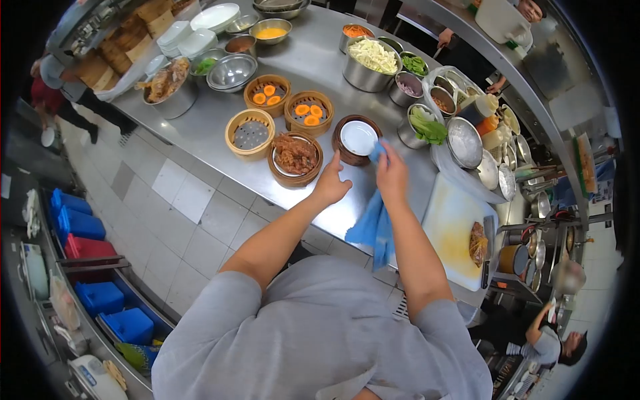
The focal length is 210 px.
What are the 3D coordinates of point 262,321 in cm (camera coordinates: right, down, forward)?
(-6.6, 14.5, 21.6)

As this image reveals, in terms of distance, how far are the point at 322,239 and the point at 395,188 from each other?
1.075 m

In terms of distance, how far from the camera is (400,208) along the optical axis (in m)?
0.437

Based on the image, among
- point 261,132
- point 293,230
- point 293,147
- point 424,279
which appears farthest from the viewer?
point 261,132

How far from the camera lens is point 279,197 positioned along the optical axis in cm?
58.3

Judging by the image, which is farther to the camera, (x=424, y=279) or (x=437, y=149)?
(x=437, y=149)

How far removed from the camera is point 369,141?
561 millimetres

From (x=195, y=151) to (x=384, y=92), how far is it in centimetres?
72.4

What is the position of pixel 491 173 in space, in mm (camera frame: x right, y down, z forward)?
(688, -116, 582)

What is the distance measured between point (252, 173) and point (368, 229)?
37.8 centimetres

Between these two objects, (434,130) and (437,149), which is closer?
(434,130)

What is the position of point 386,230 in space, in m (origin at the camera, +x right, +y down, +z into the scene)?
(0.199, 0.077, 0.555)

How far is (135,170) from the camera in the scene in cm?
139.5

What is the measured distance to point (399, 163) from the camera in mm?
441

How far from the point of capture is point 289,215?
0.441 metres

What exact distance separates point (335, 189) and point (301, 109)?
27.4 centimetres

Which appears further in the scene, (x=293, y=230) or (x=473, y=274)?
(x=473, y=274)

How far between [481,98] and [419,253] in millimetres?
608

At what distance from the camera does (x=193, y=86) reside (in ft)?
1.905

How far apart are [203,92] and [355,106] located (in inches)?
23.81

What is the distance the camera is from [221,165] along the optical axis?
1.945 ft

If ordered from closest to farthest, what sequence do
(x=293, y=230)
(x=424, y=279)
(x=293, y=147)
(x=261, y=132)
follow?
(x=424, y=279) < (x=293, y=230) < (x=293, y=147) < (x=261, y=132)

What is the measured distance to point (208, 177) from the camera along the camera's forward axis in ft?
4.704
